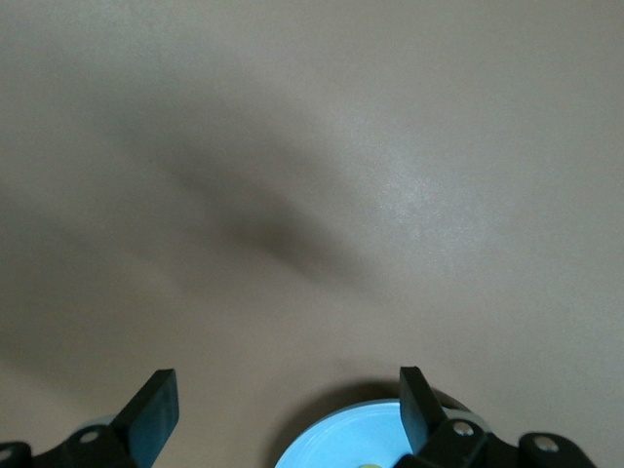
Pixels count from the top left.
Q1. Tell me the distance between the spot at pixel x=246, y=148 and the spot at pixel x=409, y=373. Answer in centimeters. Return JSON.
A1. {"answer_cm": 18.0}

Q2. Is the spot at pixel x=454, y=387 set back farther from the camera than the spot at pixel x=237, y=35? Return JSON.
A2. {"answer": true}

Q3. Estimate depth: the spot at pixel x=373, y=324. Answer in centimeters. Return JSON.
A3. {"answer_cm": 27.5}

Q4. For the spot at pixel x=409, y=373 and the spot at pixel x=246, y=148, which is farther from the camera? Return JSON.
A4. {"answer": "spot at pixel x=246, y=148"}

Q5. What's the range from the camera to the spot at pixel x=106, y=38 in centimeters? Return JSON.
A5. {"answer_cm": 24.7}

